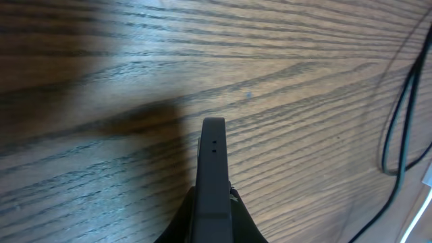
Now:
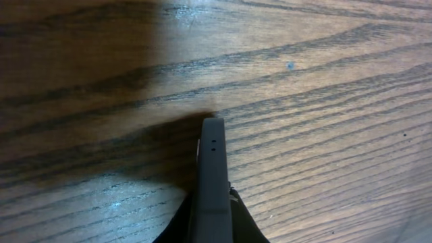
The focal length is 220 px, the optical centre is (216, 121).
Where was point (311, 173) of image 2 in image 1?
[271, 172]
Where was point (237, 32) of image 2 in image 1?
[210, 75]
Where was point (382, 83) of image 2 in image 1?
[315, 101]
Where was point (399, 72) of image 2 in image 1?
[326, 93]
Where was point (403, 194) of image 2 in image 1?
[344, 184]
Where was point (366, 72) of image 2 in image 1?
[303, 95]
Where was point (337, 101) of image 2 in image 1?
[285, 117]
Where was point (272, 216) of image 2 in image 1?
hidden
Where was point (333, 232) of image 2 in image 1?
[293, 220]
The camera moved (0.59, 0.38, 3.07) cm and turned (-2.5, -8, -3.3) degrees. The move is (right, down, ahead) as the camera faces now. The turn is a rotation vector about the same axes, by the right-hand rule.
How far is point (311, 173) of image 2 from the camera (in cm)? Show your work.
In image 1: (271, 172)
Lens distortion: small
Corrected for the turn = (271, 172) rotated by (2.5, 8, 3.3) degrees = (301, 168)
Disparity in x = 301 - 311 = -10 px
Pixels from centre = 301 - 216 = 85 px
Depth = (focal length * move right - pixels from centre * move ahead) / disparity = (220 * 0.59 - 85 * 3.07) / (-10) = (129.8 - 260.95) / (-10) = -131.15 / (-10) = 13.1 cm
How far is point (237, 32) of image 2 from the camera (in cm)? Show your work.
In image 1: (210, 75)
Lens distortion: small
Corrected for the turn = (210, 75) rotated by (2.5, 8, 3.3) degrees = (244, 65)
Disparity in y = 65 - 32 = 33 px
Pixels from centre = 65 - 121 = -56 px
Depth = (focal length * move down - pixels from centre * move ahead) / disparity = (220 * 0.38 - (-56) * 3.07) / 33 = (83.6 - (-171.92)) / 33 = 255.52 / 33 = 7.7 cm
